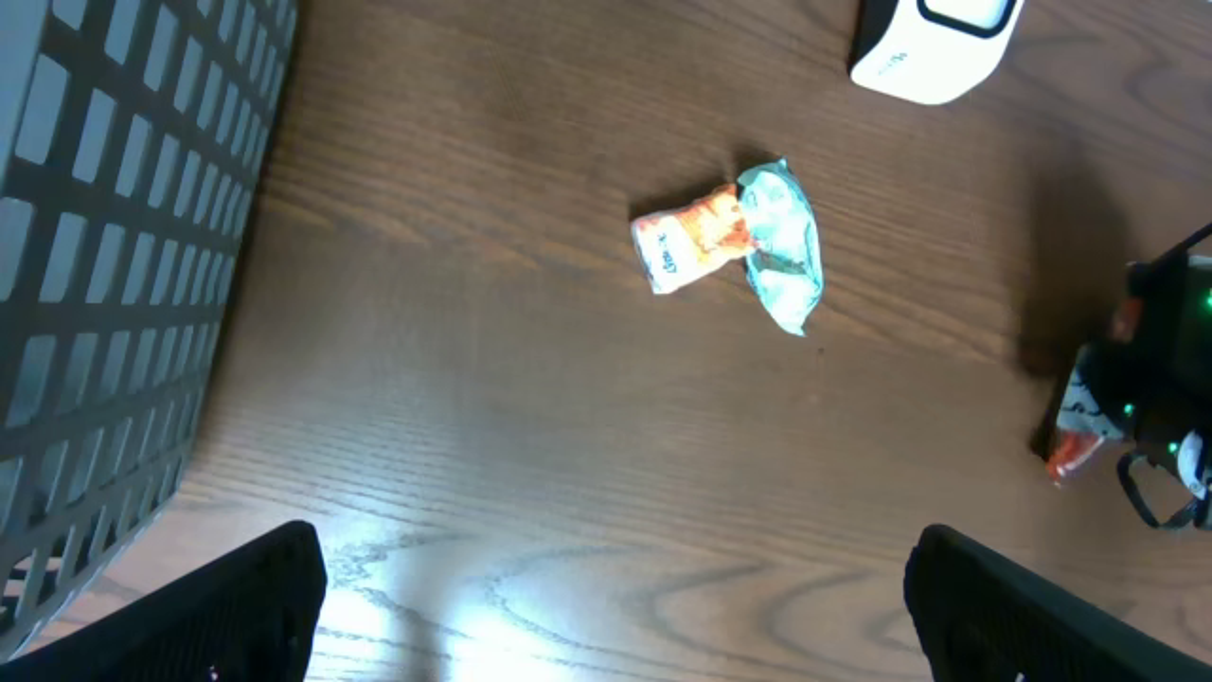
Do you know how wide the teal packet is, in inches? 1.6
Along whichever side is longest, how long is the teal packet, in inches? 4.6
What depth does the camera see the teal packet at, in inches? 16.2
